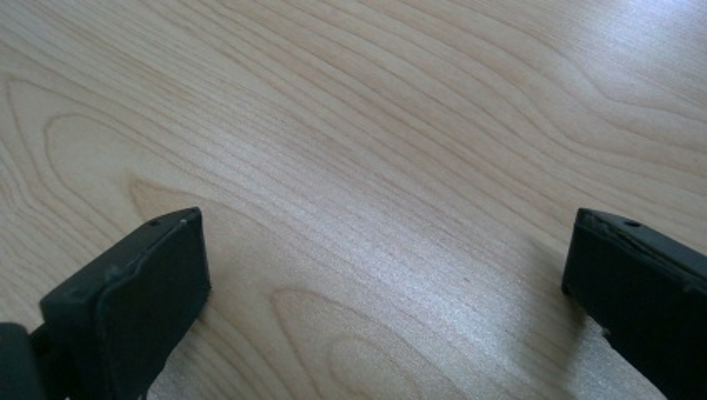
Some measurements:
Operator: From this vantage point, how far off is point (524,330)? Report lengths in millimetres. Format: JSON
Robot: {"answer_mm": 93}
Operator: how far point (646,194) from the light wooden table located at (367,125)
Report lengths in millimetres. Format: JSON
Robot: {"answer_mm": 89}
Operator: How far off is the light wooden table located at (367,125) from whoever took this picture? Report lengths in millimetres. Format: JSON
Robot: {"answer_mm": 120}
